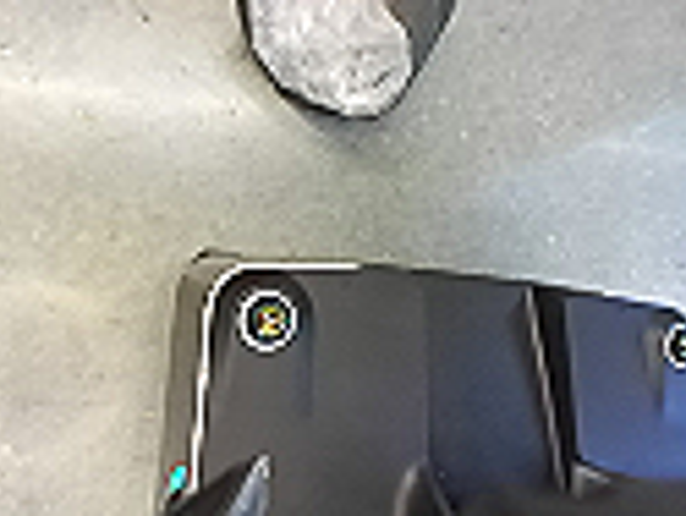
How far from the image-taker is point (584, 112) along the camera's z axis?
3.492 feet

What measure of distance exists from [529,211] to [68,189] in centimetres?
80.4

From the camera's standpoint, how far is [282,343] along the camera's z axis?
47.1 cm

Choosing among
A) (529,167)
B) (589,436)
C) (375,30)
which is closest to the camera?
(589,436)

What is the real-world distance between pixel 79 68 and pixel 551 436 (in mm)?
800

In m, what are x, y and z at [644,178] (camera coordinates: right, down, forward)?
(0.670, -0.177, 1.117)

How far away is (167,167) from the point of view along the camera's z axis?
0.734 metres

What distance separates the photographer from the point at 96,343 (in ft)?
2.263

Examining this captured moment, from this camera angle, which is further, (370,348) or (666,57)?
(666,57)

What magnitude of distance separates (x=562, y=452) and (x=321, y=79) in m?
0.595

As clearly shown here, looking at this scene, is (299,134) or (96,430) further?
(299,134)

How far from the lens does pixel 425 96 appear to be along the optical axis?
91.0 cm

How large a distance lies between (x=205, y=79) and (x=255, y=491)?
74.8 cm

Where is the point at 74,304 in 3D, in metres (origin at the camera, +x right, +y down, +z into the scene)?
(-0.373, 0.065, 0.684)

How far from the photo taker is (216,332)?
1.497 feet

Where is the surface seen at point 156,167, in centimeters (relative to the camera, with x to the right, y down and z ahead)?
(-27.5, -13.4, 72.9)

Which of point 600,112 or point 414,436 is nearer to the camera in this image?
point 414,436

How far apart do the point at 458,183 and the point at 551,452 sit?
0.493m

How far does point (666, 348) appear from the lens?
652mm

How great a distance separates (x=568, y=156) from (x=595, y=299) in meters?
0.499

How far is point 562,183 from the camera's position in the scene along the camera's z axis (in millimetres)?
1022

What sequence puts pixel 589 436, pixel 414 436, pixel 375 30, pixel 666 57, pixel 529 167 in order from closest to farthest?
pixel 414 436 < pixel 589 436 < pixel 375 30 < pixel 529 167 < pixel 666 57

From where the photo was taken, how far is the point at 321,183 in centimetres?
81.4
